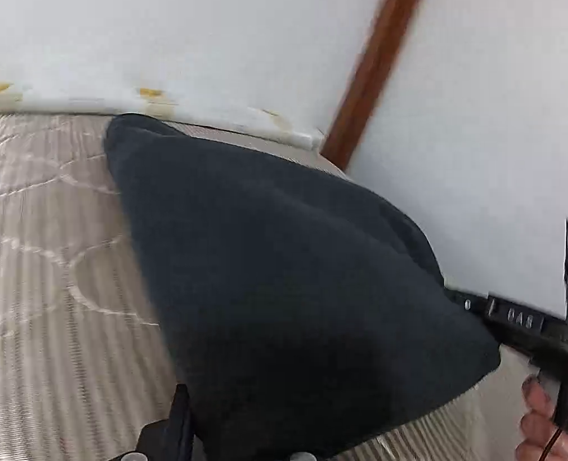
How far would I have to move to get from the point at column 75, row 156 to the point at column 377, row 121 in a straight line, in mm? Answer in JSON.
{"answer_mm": 630}

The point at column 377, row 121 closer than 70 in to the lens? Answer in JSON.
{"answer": true}

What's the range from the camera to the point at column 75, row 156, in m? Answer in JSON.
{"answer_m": 0.30}

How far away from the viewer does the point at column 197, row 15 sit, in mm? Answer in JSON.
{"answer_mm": 477}

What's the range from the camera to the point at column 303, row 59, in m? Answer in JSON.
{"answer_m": 0.62}

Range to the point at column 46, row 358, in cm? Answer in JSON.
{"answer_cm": 13}

